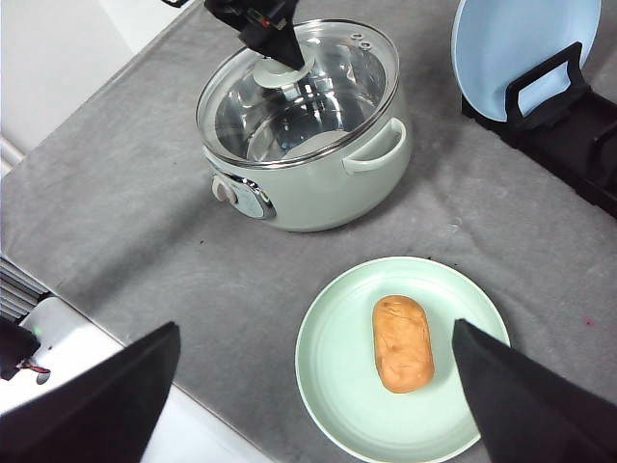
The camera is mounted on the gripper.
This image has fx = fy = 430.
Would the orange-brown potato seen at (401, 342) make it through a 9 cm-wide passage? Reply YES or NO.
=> YES
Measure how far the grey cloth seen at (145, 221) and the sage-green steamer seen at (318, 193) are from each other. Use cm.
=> about 30.9 cm
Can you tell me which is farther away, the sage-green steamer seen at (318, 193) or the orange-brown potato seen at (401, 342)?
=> the sage-green steamer
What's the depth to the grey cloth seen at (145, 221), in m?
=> about 0.634 m
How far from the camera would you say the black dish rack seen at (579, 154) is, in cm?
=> about 49.1 cm
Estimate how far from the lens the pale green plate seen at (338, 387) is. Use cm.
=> about 42.3 cm
